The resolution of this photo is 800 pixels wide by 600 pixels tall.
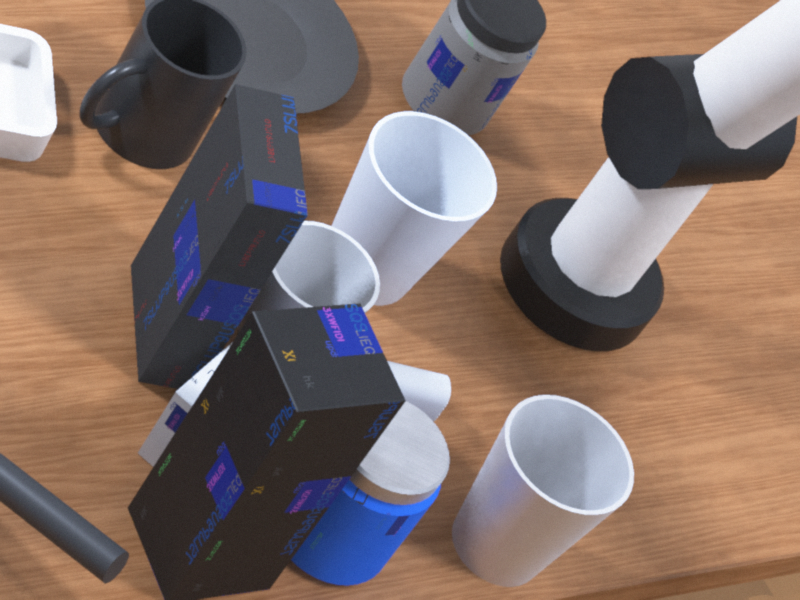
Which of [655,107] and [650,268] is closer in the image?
[655,107]

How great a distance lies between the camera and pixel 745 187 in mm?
2146

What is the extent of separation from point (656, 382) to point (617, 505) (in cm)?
25.1

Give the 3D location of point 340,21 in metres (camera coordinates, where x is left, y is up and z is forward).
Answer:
(0.042, 0.199, 2.043)

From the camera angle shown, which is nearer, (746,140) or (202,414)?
(202,414)

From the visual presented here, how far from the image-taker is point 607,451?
177.6cm

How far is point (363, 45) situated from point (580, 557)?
43.6 cm

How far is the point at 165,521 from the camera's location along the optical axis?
1.667 meters

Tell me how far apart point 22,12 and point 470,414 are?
1.335 feet

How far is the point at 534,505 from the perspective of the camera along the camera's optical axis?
1721 millimetres

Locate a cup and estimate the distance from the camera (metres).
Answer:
[424, 179], 1.903 metres

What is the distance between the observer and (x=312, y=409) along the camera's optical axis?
1.545 m

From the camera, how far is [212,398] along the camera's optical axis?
1.613 m

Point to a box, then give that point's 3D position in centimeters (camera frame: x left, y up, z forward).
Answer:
(218, 236), at (10.7, 3.7, 168.3)

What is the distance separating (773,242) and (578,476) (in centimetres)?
39.5

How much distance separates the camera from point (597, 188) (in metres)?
1.911

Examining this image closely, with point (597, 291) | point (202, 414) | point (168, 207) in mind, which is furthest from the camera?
point (597, 291)

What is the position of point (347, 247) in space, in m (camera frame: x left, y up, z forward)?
(0.033, 0.033, 1.814)

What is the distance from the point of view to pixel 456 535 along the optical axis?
70.68 inches
